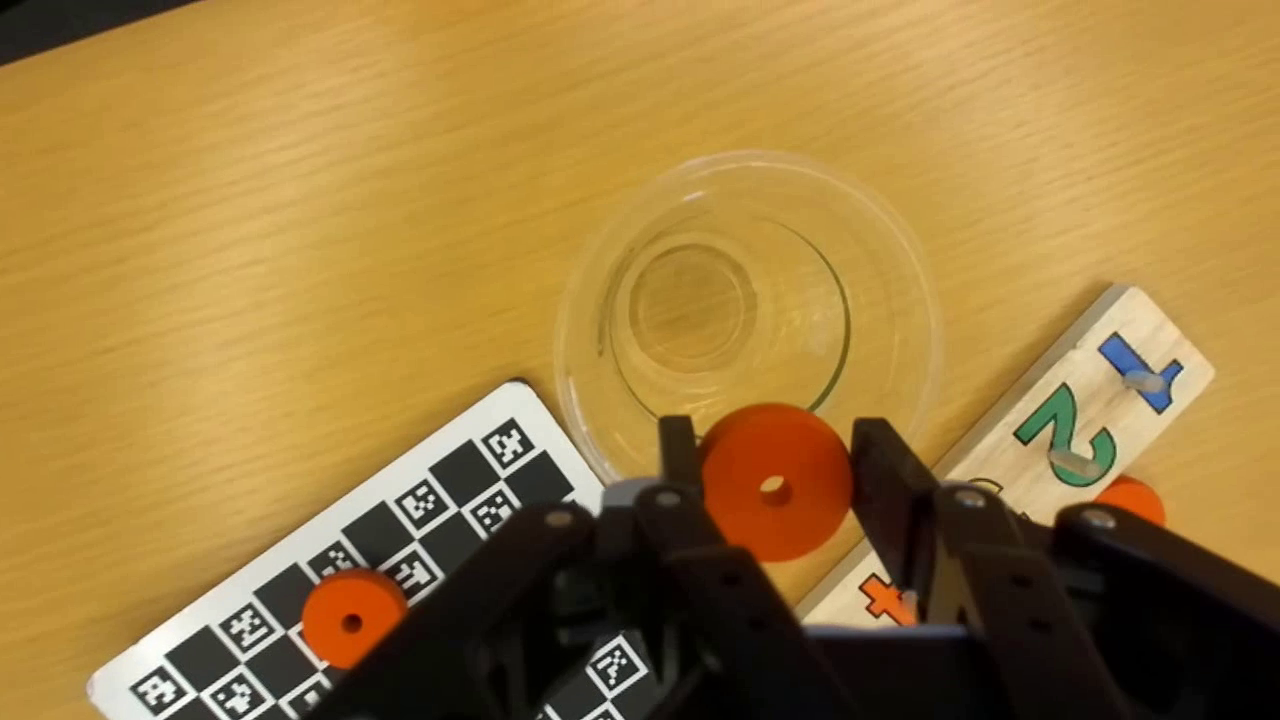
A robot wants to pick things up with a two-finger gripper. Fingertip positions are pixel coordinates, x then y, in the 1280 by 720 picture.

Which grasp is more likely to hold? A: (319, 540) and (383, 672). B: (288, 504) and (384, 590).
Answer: A

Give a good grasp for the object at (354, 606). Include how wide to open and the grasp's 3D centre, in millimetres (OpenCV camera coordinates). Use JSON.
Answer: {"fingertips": [[301, 561], [392, 651]], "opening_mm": 48, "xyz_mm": [-111, 91, 276]}

